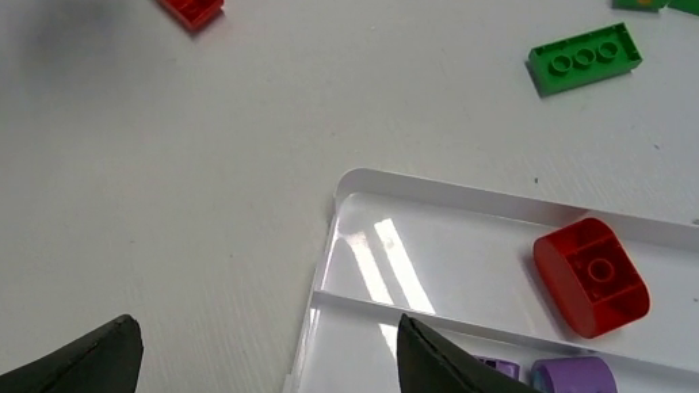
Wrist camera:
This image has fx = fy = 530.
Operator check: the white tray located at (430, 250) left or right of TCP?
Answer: From what I can see, right.
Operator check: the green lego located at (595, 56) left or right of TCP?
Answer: From what I can see, right.
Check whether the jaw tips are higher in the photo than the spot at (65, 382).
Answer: Yes.
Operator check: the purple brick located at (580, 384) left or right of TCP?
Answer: From what I can see, right.
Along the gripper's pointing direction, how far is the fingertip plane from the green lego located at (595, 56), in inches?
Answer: About 9.9 inches, forward only.
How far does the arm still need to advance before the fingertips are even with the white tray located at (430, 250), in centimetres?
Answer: 14.5 centimetres.
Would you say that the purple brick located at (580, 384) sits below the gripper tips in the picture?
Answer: Yes.
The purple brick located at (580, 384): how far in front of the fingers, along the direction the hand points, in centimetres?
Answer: 4.8 centimetres along the approach axis.
